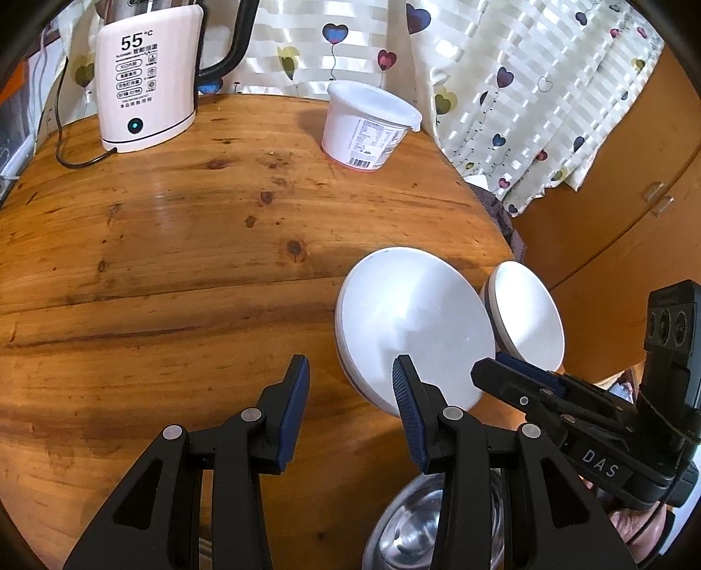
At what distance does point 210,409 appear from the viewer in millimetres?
143

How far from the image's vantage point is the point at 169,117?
8.46 inches

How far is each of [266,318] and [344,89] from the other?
264mm

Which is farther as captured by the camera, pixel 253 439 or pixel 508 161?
pixel 508 161

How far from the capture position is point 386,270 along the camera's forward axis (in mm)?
168

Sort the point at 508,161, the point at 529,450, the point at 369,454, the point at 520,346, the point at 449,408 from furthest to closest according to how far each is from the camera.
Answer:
the point at 508,161 > the point at 520,346 > the point at 369,454 > the point at 449,408 > the point at 529,450

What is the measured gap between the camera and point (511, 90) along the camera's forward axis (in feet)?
1.552

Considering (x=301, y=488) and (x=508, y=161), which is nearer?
(x=301, y=488)

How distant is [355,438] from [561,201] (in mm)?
991

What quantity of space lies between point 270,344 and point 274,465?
4.65 inches

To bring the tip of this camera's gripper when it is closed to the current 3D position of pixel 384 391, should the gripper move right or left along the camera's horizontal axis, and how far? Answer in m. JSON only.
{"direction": "right", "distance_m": 0.019}

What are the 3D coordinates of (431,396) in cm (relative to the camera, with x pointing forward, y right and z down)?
(8.9, 3.0, 3.7)

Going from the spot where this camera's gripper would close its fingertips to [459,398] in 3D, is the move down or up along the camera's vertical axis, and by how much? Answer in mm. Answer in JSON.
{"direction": "down", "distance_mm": 27}

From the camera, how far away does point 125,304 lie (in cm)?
14.8

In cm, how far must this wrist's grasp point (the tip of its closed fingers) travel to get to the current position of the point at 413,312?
6.9

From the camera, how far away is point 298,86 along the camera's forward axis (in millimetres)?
384

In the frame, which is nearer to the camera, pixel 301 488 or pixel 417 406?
pixel 417 406

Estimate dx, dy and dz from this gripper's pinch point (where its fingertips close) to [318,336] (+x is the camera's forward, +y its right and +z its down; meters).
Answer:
(0.061, -0.021, -0.004)

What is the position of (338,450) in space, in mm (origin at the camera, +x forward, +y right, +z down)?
(157, -6, 104)

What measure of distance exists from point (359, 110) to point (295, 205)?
0.398ft

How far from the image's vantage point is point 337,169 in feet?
0.976

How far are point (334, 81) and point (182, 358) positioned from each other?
0.328 meters

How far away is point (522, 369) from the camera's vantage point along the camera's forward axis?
0.148 m

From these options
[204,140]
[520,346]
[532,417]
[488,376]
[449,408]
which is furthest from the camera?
[204,140]

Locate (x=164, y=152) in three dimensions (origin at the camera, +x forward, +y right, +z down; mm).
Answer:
(227, -214, -165)

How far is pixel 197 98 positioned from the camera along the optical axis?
0.255m

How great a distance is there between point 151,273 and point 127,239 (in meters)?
0.049
